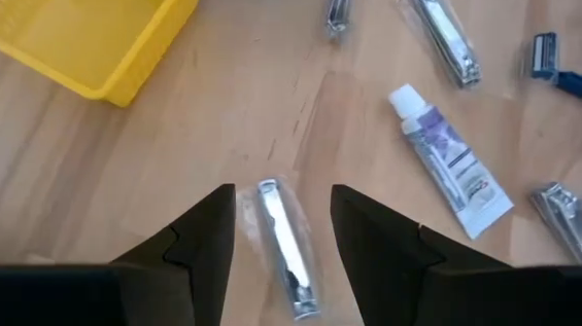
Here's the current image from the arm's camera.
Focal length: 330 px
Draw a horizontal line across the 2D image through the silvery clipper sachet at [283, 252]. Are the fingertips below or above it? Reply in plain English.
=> In the 2D image, the fingertips are above the silvery clipper sachet at [283, 252].
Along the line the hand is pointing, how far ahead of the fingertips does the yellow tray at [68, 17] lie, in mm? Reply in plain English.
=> Looking down the gripper's axis, the fingertips are behind the yellow tray at [68, 17] by 135mm.
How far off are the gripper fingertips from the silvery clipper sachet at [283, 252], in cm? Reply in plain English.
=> The straight-line distance between the gripper tips and the silvery clipper sachet at [283, 252] is 8.8cm.
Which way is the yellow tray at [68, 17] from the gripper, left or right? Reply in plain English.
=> The yellow tray at [68, 17] lies to the gripper's left.
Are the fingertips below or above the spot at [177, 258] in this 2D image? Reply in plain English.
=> The fingertips appear above the spot at [177, 258] in the 2D image.
